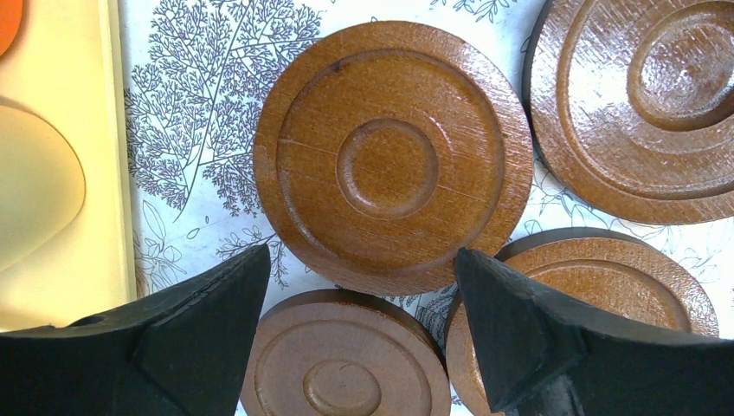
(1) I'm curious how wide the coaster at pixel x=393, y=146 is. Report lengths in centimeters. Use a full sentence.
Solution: The coaster at pixel x=393, y=146 is roughly 10.8 centimeters across.
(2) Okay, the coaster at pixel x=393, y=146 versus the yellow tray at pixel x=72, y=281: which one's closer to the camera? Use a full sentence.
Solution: Between the coaster at pixel x=393, y=146 and the yellow tray at pixel x=72, y=281, the one closer to the camera is the coaster.
